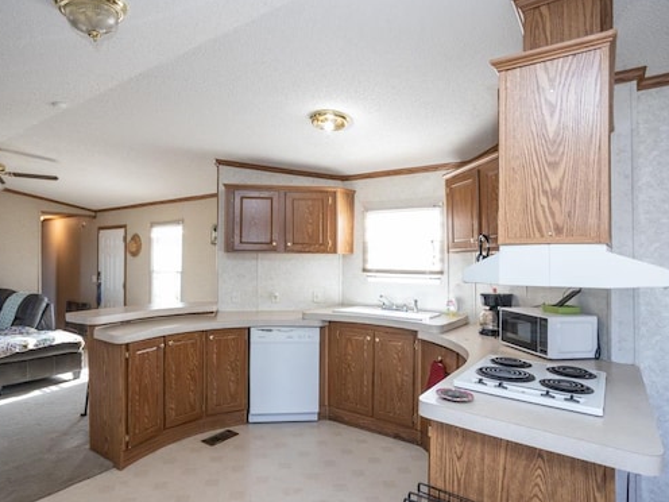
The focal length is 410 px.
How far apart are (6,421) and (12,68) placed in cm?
306

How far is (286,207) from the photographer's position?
393 centimetres

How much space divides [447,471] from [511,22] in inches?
71.2

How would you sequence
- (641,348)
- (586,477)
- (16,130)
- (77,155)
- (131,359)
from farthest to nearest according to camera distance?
(77,155)
(16,130)
(131,359)
(641,348)
(586,477)

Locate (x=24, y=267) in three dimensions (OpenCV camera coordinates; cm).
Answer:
(-521, 28, 650)

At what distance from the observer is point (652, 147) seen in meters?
2.24

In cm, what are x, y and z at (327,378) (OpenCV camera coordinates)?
(-8, 114, 368)

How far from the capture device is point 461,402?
5.06ft

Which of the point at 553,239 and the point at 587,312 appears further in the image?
the point at 587,312

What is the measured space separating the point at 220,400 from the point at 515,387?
99.9 inches

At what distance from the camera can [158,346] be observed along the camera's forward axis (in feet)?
9.76

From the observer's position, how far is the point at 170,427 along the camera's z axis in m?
3.08

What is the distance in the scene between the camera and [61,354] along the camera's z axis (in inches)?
180

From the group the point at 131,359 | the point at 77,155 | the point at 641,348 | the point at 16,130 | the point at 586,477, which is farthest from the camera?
the point at 77,155

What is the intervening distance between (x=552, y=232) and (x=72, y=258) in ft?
29.4

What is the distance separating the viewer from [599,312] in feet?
7.80

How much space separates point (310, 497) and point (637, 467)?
187 cm

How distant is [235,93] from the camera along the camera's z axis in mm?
2469

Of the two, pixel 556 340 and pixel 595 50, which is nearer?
pixel 595 50

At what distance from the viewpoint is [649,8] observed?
5.48 ft

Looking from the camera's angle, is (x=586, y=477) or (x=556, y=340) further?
(x=556, y=340)

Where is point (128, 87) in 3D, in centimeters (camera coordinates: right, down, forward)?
(-127, -101, 243)

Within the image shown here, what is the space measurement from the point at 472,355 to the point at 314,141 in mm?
1984
